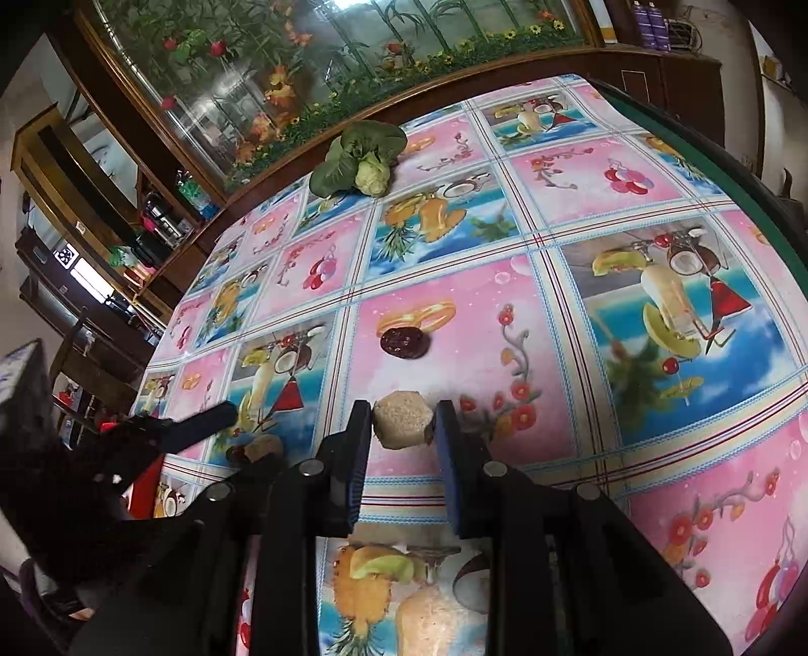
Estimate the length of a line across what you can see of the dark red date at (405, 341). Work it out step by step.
Real size ≈ 1.8 cm
Endpoints: (405, 326), (405, 359)
Size in the image = 359 - 326 = 33 px
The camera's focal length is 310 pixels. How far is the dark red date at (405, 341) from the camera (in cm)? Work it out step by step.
Depth = focal length * real size / size in the image = 310 * 1.8 / 33 = 16.9 cm
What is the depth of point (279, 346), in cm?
25.0
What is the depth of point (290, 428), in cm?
19.2
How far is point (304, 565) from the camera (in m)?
0.046
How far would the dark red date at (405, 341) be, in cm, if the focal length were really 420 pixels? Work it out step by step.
Depth = focal length * real size / size in the image = 420 * 1.8 / 33 = 22.9 cm
